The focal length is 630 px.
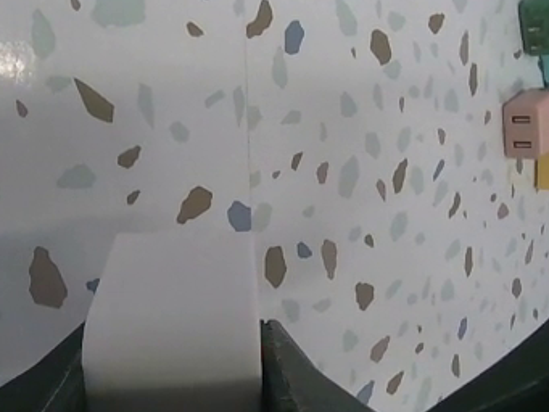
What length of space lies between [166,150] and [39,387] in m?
0.138

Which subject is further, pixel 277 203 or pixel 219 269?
pixel 277 203

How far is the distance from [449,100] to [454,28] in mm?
43

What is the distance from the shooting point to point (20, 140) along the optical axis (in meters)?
0.180

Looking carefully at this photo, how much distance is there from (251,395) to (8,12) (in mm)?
132

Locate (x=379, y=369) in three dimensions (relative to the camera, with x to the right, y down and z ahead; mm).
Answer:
(58, 91, 354)

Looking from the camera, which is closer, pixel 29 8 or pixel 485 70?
pixel 29 8

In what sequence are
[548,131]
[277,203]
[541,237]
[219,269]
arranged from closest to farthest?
[219,269], [277,203], [548,131], [541,237]

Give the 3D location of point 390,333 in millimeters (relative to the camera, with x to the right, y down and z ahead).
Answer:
(65, 73, 360)

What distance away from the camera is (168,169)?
22.5 cm

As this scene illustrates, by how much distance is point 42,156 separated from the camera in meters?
0.186

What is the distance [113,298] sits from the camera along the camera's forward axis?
0.378ft

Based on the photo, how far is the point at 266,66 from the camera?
0.857 feet

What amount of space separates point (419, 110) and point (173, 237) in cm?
25.6

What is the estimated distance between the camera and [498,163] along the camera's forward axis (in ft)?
1.497

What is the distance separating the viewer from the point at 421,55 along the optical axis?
0.359 meters

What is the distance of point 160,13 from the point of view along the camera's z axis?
21.7 cm

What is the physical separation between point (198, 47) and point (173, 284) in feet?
0.436

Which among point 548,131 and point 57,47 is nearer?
point 57,47

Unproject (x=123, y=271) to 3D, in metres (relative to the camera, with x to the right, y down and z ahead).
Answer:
(-0.031, 0.013, 0.124)

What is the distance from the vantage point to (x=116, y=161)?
0.207 metres

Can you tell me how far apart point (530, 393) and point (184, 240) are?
0.084 meters

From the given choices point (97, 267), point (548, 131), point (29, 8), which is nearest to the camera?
point (29, 8)
